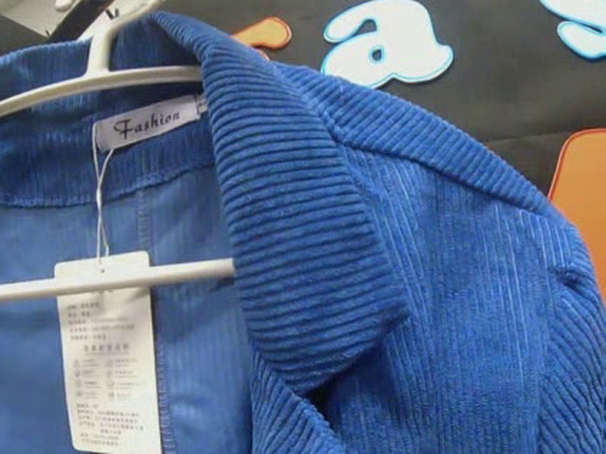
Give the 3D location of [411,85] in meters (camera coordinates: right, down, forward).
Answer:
(0.197, -0.303, 0.800)

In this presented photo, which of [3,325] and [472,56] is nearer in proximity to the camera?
[3,325]

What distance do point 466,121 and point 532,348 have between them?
661mm

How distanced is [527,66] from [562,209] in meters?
0.305

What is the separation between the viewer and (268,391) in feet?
0.490

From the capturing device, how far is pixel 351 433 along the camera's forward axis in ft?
0.457

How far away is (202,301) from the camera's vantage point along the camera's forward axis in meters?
0.183

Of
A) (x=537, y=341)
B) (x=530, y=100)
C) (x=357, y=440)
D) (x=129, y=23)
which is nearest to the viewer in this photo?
(x=357, y=440)

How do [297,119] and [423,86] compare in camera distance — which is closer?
[297,119]

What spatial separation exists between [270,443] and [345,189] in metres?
0.106

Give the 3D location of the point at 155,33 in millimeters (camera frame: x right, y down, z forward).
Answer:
(-69, -106, 193)

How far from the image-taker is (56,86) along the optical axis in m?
0.187

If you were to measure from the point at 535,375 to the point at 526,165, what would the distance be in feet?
2.010

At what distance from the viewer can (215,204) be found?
19.1 centimetres

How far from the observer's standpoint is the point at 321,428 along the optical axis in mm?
134

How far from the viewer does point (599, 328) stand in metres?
0.162

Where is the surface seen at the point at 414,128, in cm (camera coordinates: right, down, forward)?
(4.8, -4.9, 19.1)

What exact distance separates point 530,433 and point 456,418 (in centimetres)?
3.4

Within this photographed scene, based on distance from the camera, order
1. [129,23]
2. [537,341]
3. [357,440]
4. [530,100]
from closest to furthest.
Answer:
[357,440] < [537,341] < [129,23] < [530,100]

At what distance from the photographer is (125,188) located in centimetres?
19.6

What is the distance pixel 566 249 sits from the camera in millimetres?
174

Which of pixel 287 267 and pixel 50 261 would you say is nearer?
pixel 287 267

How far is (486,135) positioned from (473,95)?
0.093m
